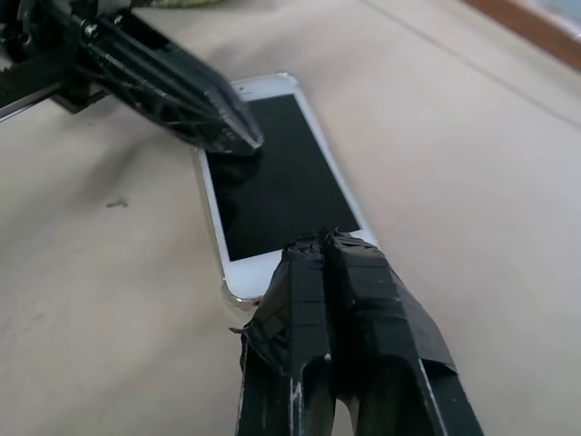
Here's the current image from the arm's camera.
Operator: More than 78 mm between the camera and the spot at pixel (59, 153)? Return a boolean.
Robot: True
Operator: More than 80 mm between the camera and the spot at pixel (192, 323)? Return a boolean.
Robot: True
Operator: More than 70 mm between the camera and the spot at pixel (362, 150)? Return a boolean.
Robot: True
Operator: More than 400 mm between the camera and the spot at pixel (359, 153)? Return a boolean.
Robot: False
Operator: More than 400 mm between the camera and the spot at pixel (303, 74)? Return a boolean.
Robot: False
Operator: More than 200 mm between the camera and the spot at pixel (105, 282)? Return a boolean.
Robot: False
